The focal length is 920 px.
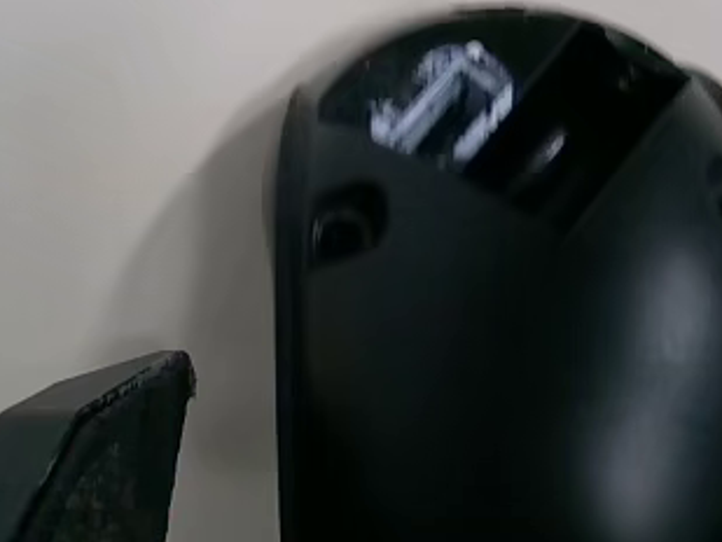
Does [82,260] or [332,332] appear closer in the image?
[332,332]

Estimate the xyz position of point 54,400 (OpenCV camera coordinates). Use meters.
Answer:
(-0.027, 0.012, 0.083)

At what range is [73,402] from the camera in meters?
0.08

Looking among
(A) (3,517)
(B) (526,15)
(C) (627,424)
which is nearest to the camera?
(A) (3,517)

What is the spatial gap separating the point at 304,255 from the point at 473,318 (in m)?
0.02

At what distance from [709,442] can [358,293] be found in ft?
0.12

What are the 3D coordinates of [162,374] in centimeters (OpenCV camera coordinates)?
(-2.0, 1.1, 9.7)

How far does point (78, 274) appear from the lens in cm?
12.0

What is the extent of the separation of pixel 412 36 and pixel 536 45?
0.01m

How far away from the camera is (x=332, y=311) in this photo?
94 millimetres

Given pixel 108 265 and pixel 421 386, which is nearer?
pixel 421 386

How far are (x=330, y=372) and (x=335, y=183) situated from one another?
23 millimetres

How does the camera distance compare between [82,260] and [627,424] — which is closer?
[627,424]

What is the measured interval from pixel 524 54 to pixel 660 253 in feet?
0.10

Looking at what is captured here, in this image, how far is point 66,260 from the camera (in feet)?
0.40

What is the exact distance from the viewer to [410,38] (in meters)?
0.11

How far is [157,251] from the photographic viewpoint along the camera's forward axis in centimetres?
12.1

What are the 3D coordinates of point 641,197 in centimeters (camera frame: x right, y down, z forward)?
(3.0, -0.8, 9.8)

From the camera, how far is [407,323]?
92 mm

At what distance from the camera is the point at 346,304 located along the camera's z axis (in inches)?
3.70

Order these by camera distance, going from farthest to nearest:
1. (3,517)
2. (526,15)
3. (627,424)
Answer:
(526,15) > (627,424) > (3,517)

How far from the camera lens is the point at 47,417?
7.7cm
